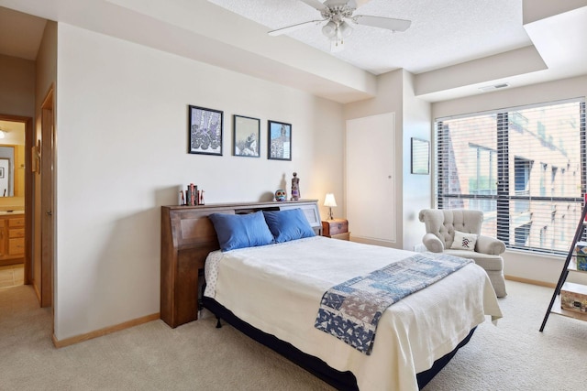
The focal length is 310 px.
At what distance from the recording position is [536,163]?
418cm

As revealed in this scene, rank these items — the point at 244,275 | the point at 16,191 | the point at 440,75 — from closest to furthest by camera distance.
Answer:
the point at 244,275 < the point at 440,75 < the point at 16,191

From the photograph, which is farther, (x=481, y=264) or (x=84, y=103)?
(x=481, y=264)

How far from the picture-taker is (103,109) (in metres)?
2.73

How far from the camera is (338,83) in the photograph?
4.04m

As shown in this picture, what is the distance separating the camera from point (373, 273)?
7.15ft

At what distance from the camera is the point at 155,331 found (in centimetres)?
277

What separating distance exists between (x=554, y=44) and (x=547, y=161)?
5.79ft

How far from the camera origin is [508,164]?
441 cm

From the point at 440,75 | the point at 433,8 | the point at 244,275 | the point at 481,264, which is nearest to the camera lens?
the point at 244,275

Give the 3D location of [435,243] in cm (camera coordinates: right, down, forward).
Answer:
(169, 57, 371)

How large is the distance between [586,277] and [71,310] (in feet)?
17.9

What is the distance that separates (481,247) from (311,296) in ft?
9.71

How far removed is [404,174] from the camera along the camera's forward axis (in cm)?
441

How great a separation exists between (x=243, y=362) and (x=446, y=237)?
313 centimetres

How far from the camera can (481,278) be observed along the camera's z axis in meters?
2.36

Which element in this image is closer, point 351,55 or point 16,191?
point 351,55

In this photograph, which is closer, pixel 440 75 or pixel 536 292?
pixel 536 292

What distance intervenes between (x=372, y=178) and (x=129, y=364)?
372 cm

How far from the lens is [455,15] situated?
2.98m

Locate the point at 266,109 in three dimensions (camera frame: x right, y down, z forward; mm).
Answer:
(-344, -1097, 3961)

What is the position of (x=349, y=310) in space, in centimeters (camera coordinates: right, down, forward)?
(30, 62, 166)

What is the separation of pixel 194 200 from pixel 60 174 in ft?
3.63
